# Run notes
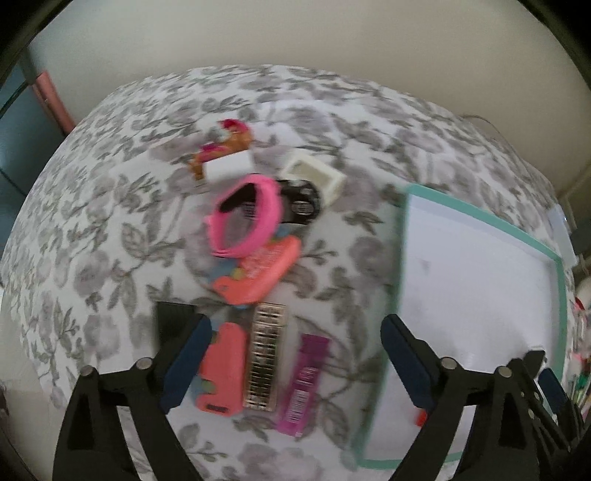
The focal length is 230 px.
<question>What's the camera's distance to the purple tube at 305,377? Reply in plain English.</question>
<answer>Somewhere near 14.3 cm.</answer>
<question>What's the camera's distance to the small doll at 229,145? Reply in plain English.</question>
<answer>Its depth is about 21.0 cm.</answer>
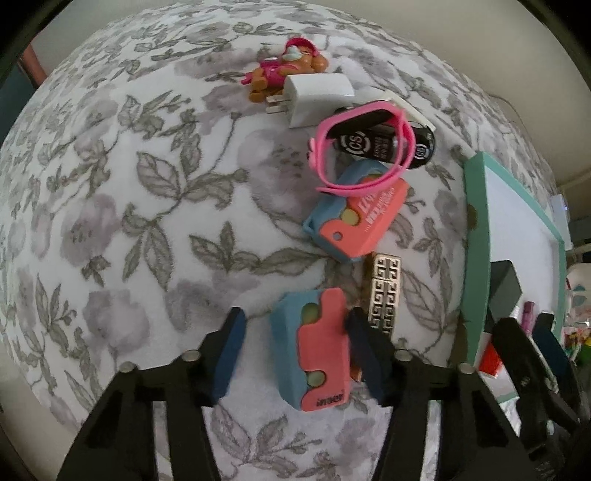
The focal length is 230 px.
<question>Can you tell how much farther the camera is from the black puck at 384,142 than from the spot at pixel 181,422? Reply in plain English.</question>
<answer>I'd say 7.6 cm.</answer>
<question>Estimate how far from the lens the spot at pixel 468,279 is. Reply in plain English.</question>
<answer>It's roughly 14.6 cm from the lens.</answer>
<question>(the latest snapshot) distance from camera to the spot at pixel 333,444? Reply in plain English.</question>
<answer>Around 12.0 cm.</answer>
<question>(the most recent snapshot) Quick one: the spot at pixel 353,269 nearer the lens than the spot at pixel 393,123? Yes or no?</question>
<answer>No</answer>
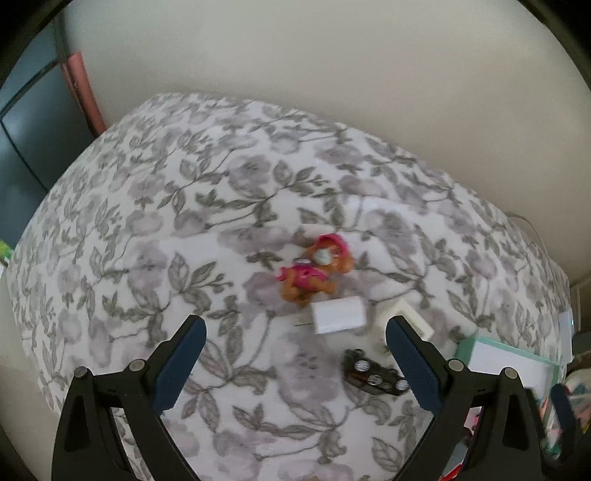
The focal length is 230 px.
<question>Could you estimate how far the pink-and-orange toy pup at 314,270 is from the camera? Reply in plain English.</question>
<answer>Approximately 21.3 cm.</answer>
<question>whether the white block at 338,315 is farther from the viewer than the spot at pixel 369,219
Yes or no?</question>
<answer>No</answer>
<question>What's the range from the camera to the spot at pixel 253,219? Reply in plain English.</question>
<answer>The spot at pixel 253,219 sits about 26.4 cm away.</answer>
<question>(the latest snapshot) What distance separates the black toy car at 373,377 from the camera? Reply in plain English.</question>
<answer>Looks like 16.4 cm.</answer>
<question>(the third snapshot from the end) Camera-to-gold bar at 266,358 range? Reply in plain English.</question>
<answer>Depth: 14.4 cm.</answer>
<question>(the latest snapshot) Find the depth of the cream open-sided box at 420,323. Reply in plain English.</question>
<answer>Somewhere near 18.5 cm.</answer>
